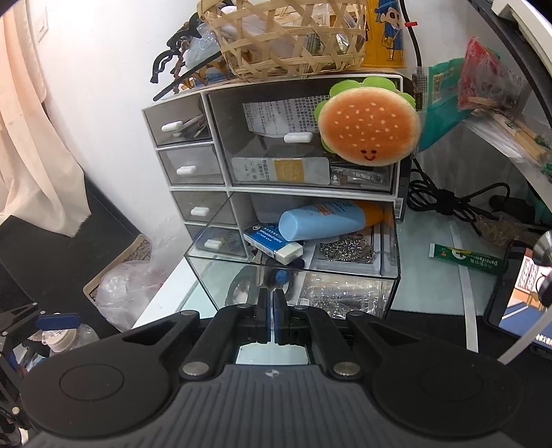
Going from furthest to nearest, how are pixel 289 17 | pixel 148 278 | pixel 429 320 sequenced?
pixel 148 278 > pixel 429 320 > pixel 289 17

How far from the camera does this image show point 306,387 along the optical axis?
50mm

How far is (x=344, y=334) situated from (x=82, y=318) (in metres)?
0.625

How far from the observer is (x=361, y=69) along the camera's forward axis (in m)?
0.146

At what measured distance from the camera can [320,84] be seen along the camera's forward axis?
145 mm

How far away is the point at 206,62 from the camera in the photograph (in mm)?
186

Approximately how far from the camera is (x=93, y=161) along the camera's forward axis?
52.9 cm

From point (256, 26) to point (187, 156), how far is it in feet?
0.460

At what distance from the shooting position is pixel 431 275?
8.62 inches

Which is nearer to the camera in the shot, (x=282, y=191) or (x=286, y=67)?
(x=286, y=67)

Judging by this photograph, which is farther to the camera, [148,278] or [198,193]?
[148,278]

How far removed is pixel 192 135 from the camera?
0.204 metres

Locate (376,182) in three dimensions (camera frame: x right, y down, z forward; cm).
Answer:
(7.7, -3.7, 17.6)

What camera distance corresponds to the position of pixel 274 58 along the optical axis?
0.389 feet

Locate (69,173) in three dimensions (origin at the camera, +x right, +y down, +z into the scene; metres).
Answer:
(-0.554, -0.161, 0.521)

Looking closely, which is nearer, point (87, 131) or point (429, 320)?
point (429, 320)

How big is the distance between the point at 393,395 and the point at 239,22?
169mm

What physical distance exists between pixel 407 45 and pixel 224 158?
0.671 feet

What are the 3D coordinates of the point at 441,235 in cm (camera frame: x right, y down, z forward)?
(19.8, 0.3, 25.4)

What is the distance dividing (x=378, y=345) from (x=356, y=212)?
16.1 centimetres

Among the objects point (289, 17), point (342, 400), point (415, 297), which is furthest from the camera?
point (415, 297)

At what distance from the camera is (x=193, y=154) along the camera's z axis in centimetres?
21.5

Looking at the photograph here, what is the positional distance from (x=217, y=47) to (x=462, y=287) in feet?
1.102
